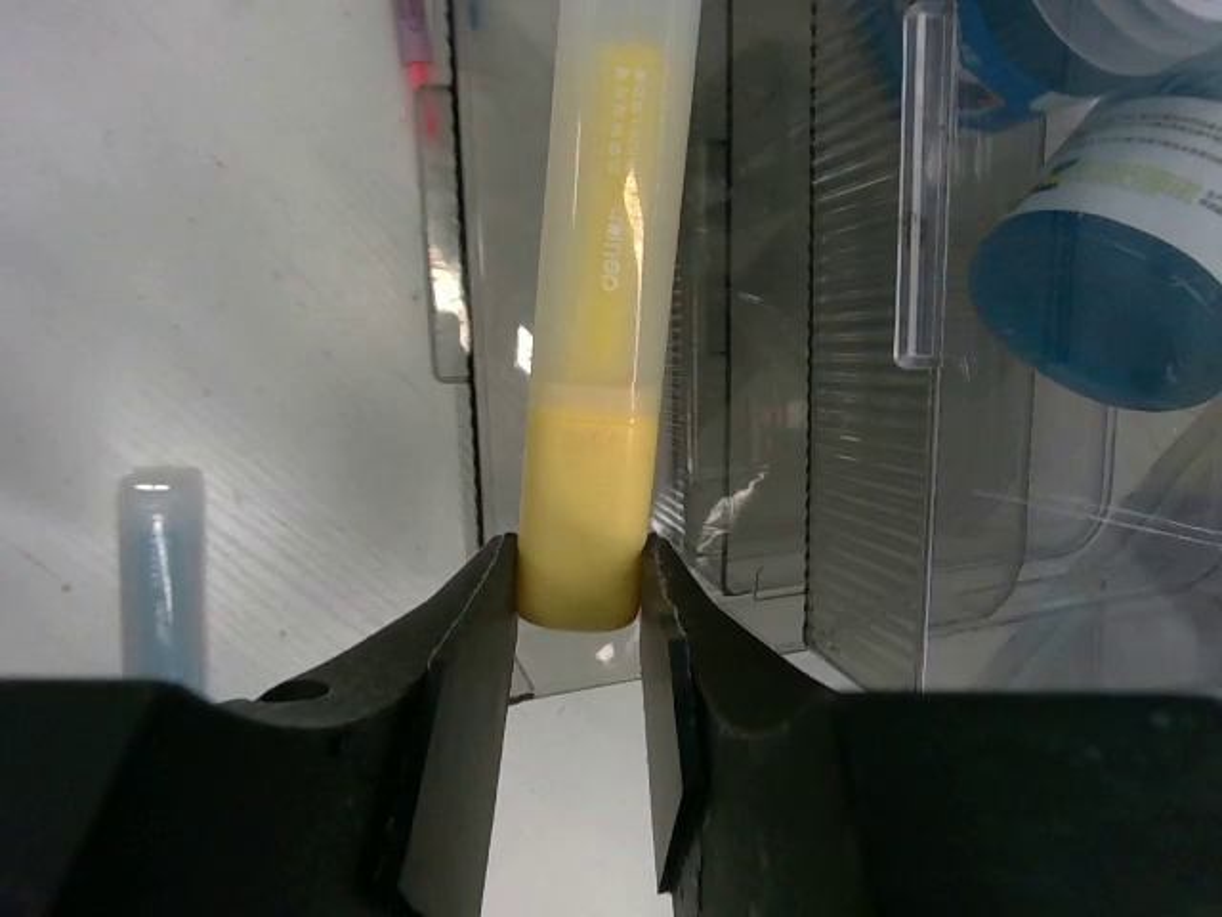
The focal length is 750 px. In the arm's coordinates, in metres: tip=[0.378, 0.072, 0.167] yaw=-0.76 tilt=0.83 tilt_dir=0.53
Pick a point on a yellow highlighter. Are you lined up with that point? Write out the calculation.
Yellow highlighter: at (625, 56)
Spot straight below the gripper: (579, 553)
Offset right in the image ~ 0.003 m
Offset up in the image ~ 0.087 m
Image right, in the arm's axes = (cos(yaw), sin(yaw)) = (cos(-0.76), sin(-0.76)) = (0.725, -0.689)
Image up, in the arm's axes = (-sin(yaw), cos(yaw)) = (0.689, 0.725)
Move = offset right * image right + offset up * image up = 0.003 * (0.725, -0.689) + 0.087 * (0.689, 0.725) = (0.062, 0.061) m
Goal = tip + move = (0.378, 0.072) + (0.062, 0.061) = (0.440, 0.133) m
Distance to move = sqrt(0.062**2 + 0.061**2) = 0.087 m
Lined up (within 0.02 m)? 0.087 >= 0.02, so no
